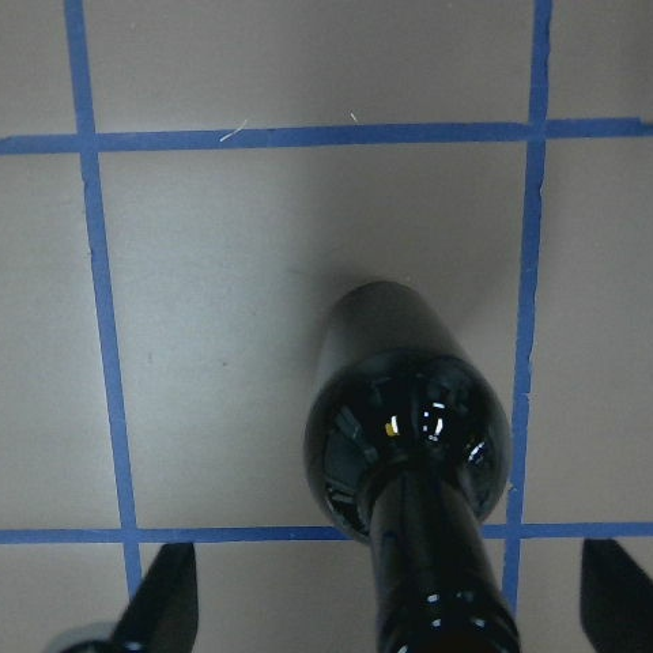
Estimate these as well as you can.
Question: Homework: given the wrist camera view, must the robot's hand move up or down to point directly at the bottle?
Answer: up

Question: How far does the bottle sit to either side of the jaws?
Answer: 0.9 cm right

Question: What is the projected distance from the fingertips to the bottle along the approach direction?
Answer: roughly 3.5 cm

